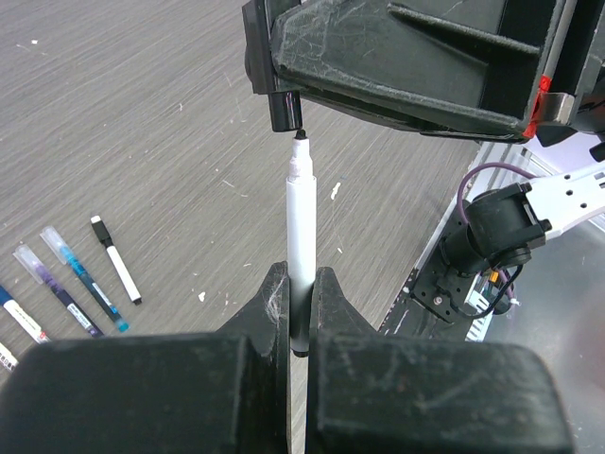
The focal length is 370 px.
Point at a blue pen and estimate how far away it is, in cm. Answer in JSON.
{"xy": [49, 234], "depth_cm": 39.5}
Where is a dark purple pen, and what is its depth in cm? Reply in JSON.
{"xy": [28, 259], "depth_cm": 37.9}
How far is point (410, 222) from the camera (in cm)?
54.4
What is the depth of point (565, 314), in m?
0.550
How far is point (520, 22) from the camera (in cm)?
11.5
